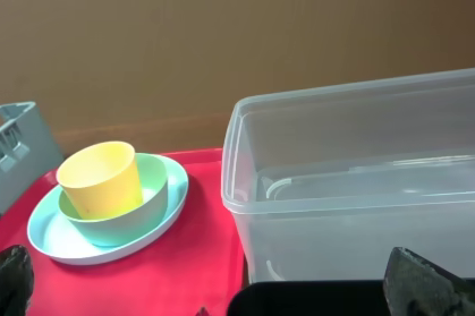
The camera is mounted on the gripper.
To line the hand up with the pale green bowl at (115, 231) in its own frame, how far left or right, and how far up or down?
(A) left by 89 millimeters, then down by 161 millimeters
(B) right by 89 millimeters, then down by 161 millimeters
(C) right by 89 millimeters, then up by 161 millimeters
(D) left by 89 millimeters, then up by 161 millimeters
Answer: (A) left by 89 millimeters, then down by 161 millimeters
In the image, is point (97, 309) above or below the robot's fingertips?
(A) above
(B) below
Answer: (B) below
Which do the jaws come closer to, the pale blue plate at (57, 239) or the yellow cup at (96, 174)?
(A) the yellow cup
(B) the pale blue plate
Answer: (A) the yellow cup
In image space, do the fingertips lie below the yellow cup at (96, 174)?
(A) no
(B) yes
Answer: (B) yes
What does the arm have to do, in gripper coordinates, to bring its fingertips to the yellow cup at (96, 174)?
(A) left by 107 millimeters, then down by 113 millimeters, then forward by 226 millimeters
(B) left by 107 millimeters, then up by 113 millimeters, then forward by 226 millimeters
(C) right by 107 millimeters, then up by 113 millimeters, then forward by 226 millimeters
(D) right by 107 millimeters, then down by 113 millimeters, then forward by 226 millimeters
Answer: (A) left by 107 millimeters, then down by 113 millimeters, then forward by 226 millimeters
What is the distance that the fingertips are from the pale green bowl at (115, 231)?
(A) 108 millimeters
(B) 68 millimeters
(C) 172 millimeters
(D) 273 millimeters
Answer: (D) 273 millimeters
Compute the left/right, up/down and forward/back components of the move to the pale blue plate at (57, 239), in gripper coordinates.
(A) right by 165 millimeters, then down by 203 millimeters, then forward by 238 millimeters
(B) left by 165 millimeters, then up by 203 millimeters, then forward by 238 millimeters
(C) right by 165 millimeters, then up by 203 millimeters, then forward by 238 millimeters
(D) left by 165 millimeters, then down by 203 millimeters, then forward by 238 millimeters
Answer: (D) left by 165 millimeters, then down by 203 millimeters, then forward by 238 millimeters
